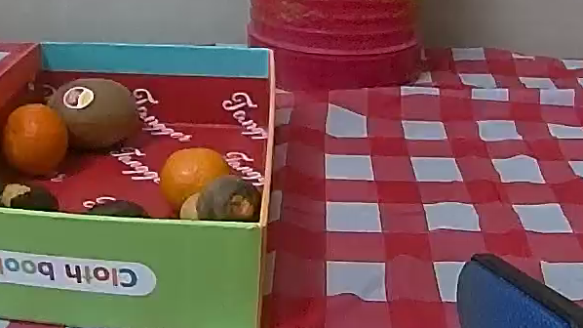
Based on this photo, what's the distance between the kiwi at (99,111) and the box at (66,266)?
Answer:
roughly 176 mm
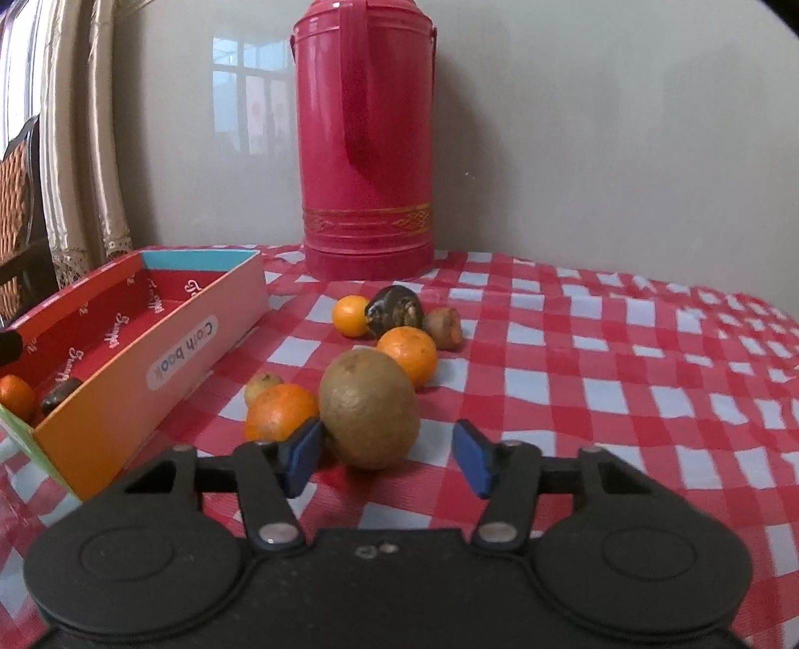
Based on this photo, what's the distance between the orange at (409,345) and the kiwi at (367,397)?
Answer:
roughly 72 mm
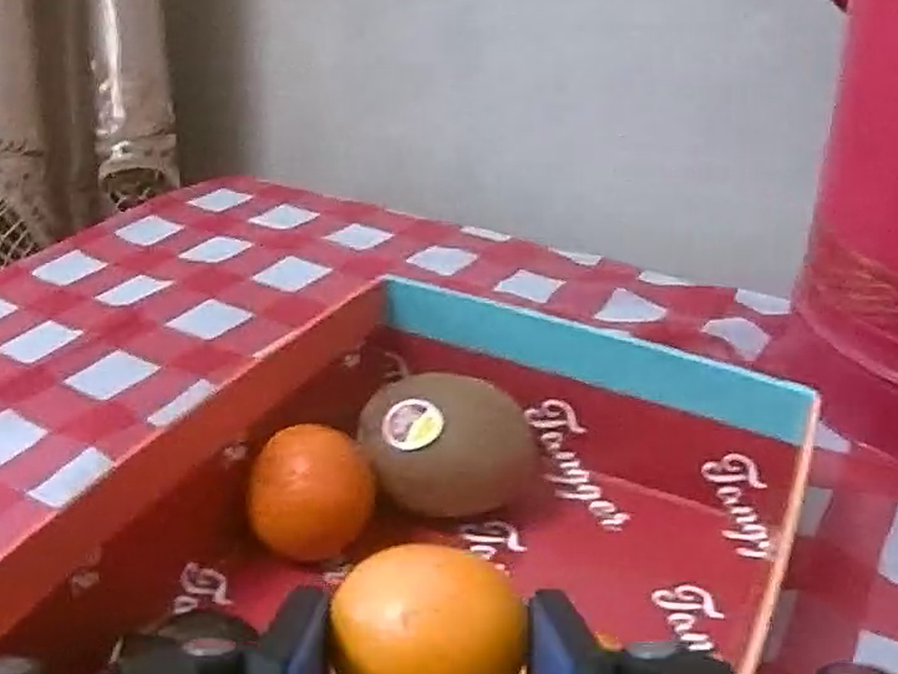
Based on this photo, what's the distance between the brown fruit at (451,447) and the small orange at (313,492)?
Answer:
roughly 46 mm
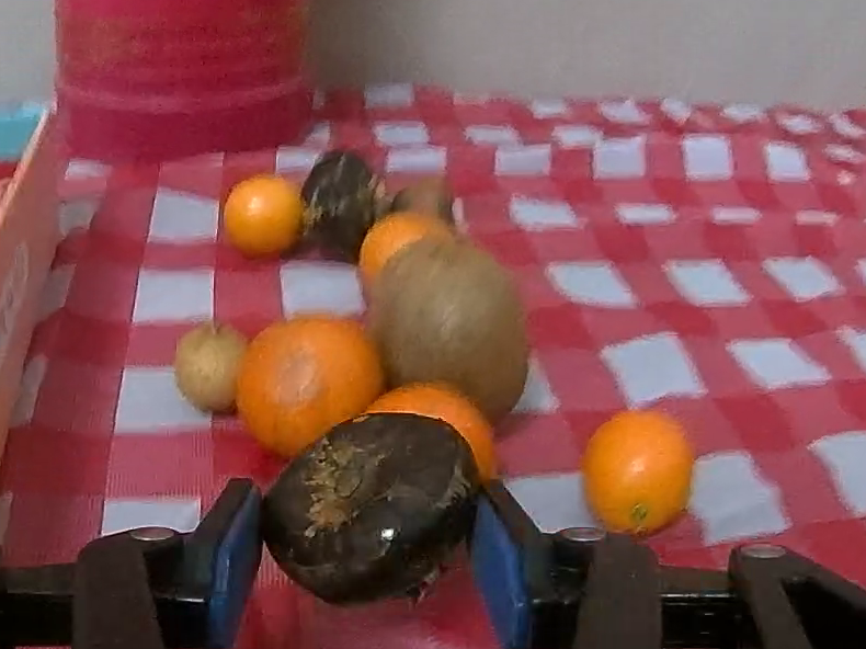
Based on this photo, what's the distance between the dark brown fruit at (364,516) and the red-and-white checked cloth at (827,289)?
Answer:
roughly 300 mm
